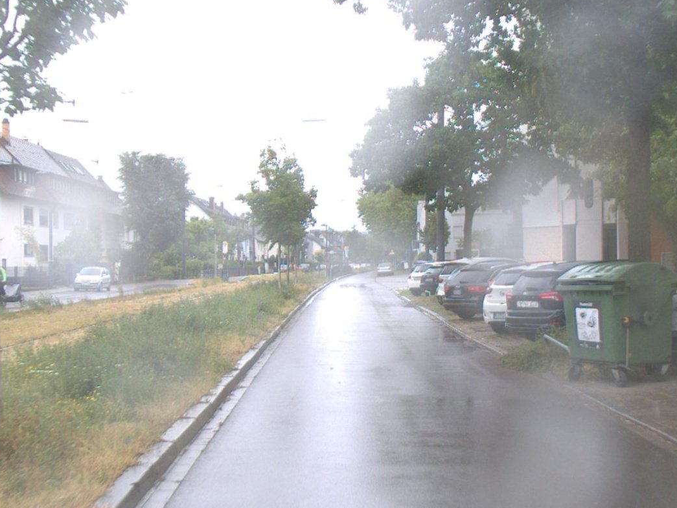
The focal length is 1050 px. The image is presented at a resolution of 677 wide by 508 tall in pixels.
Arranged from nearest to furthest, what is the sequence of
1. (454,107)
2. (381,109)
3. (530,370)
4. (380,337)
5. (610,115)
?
(530,370) → (610,115) → (380,337) → (454,107) → (381,109)

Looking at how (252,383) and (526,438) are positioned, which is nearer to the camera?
(526,438)

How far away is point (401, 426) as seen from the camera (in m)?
9.94

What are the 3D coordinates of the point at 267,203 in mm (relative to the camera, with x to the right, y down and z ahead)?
(-2838, -1933, 42172)

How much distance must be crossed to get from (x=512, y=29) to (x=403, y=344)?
20.9ft

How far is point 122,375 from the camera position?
11248mm

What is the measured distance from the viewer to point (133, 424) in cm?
852

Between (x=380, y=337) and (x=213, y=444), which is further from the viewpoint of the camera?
(x=380, y=337)

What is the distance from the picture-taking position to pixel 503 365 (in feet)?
52.7

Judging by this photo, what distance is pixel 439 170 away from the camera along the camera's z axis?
3985 centimetres

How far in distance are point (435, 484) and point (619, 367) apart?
622cm

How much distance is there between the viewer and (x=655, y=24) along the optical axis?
45.6 feet

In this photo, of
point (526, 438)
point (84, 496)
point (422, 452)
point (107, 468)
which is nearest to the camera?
point (84, 496)

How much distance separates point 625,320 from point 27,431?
774 centimetres

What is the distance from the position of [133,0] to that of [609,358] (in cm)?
760

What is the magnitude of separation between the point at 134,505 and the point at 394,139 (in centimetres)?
3415

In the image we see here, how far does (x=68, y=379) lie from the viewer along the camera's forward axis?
36.6ft

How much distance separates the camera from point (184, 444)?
854cm

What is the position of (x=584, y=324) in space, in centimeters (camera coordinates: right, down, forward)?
(315, 86, 1331)

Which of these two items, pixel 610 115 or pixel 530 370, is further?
pixel 610 115

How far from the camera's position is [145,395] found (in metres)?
10.9

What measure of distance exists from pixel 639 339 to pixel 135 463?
7432 mm

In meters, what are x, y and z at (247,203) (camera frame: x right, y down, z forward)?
(-3.62, -1.93, 41.85)
